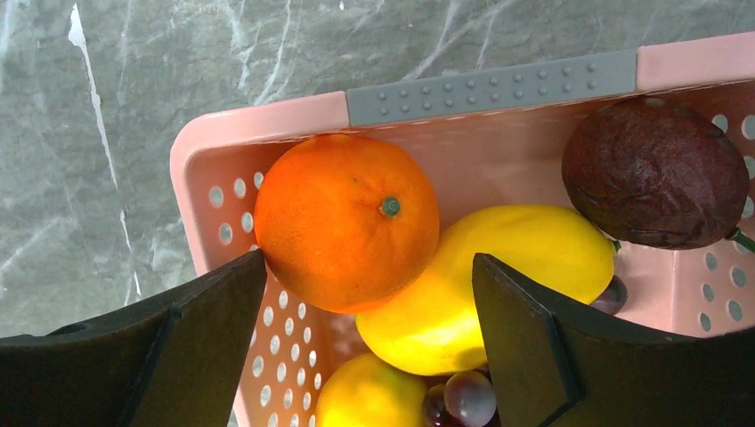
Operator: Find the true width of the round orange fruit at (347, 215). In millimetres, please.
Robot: 66 millimetres
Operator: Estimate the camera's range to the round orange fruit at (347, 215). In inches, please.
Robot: 5.1 inches
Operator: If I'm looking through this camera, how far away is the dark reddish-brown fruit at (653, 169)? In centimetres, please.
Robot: 13.2 centimetres
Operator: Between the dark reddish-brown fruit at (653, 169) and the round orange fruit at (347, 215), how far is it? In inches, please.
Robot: 4.2 inches
